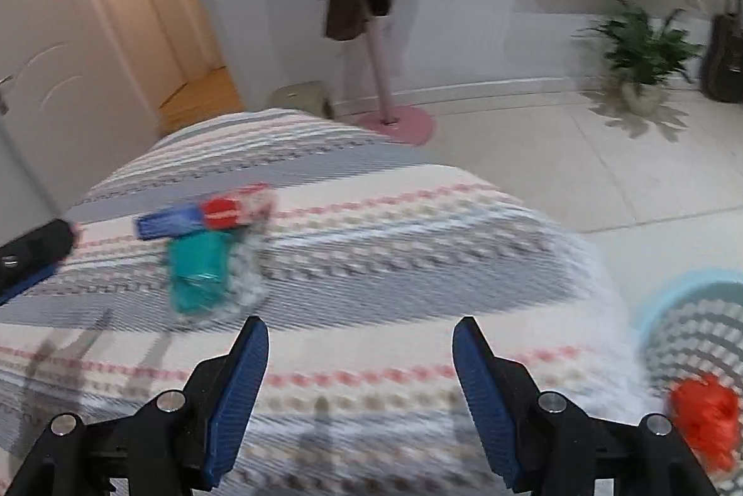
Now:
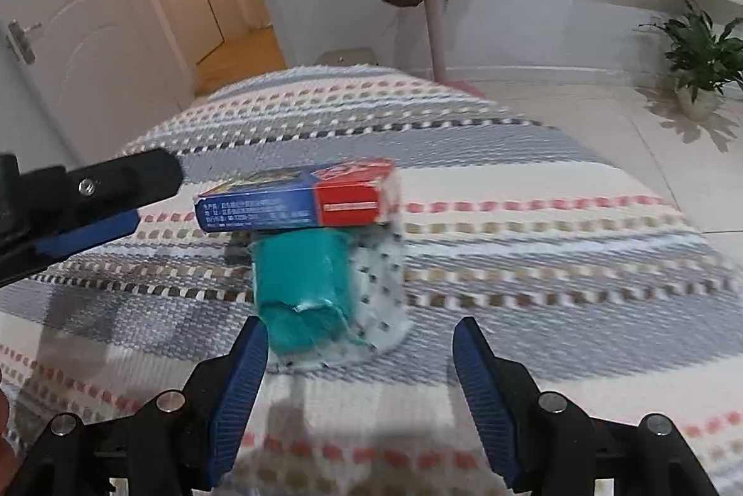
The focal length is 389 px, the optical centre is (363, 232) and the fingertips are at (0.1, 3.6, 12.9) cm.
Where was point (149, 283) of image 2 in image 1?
[111, 285]
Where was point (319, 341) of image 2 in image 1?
[208, 304]
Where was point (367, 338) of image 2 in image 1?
[238, 301]
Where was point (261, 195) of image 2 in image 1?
[171, 213]
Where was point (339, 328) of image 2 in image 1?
[219, 294]
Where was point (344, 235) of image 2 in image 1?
[221, 234]
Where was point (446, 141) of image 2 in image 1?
[314, 164]
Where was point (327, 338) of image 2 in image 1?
[213, 302]
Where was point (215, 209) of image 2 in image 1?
[147, 225]
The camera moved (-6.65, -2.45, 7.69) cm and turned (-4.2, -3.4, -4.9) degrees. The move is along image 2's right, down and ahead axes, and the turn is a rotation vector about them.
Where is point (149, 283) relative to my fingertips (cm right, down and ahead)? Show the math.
In image 1: (111, 285)
Lens distortion: large, but it mostly cancels out here
Without the rotation = (111, 285) rotated by (4.2, 3.4, 4.9) degrees = (142, 235)
Parallax in y = 235 - 283 = -48 px
Pixels from centre = 235 - 232 = 3 px
Depth = (focal length · move down - pixels from centre · move ahead) / parallax = (389 · (-2.45) - 3 · 7.69) / (-48) = (-953.05 - 23.07) / (-48) = -976.12 / (-48) = 20.3 cm
Right of the camera ≈ -12.6 cm
Down from the camera ≈ 3.0 cm
From the fingertips = (right, down, depth) - fingertips = (-12.6, 3.0, 20.3) - (0.1, 3.6, 12.9) = (-12.7, -0.6, 7.4) cm
Between the fingers? no
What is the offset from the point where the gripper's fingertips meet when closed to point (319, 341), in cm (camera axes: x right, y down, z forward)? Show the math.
In image 1: (208, 304)
Lens distortion: too large to triangulate
Estimated depth ≈ 14.6 cm
Right of the camera = (x - centre x) · depth / focal length = (319 - 363) · 14.6 / 389 = -1.7 cm
Down from the camera = (y - centre y) · depth / focal length = (341 - 232) · 14.6 / 389 = 4.1 cm
From the fingertips = (right, down, depth) - fingertips = (-1.7, 4.1, 14.6) - (0.1, 3.6, 12.9) = (-1.8, 0.5, 1.7) cm
Between the fingers? maybe
